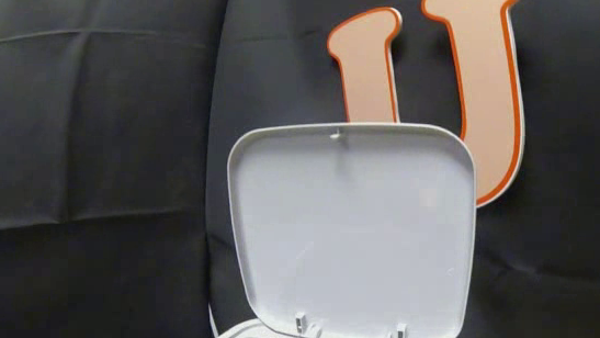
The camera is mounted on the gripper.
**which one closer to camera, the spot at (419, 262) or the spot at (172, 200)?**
spot at (419, 262)

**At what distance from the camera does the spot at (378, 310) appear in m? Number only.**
0.257

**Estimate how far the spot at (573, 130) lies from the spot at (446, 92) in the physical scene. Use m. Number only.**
0.153

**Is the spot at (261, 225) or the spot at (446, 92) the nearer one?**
spot at (261, 225)

